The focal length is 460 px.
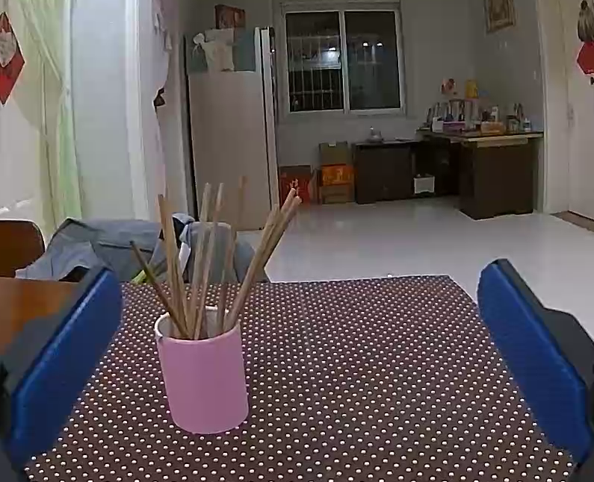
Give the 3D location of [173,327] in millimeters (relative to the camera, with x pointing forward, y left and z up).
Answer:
(432, 117, -87)

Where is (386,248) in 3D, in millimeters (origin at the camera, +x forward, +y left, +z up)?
(3192, -619, -64)

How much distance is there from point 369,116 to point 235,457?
4747 millimetres

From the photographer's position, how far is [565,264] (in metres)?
2.49

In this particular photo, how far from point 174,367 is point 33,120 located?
204.5cm

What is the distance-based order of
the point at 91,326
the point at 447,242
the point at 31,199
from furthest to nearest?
the point at 447,242, the point at 31,199, the point at 91,326

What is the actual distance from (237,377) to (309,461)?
0.332 feet

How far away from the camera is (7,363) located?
7.9 centimetres

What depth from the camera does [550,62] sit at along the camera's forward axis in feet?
10.65

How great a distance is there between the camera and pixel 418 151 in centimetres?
460.9

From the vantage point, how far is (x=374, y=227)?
3759 millimetres

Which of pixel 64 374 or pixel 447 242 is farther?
pixel 447 242

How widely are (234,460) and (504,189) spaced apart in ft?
12.28

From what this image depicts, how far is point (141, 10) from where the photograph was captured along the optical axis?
2.14 m

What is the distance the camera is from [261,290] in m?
0.78

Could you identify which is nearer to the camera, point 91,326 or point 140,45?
point 91,326

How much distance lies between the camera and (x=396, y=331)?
2.012ft

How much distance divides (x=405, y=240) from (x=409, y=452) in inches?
119.48

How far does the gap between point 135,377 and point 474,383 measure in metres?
0.38

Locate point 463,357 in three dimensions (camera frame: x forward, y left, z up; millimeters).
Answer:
(527, -198, -149)

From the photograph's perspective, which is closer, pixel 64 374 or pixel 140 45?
pixel 64 374

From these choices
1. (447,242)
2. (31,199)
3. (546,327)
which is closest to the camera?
(546,327)

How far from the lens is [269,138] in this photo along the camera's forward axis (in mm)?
3700
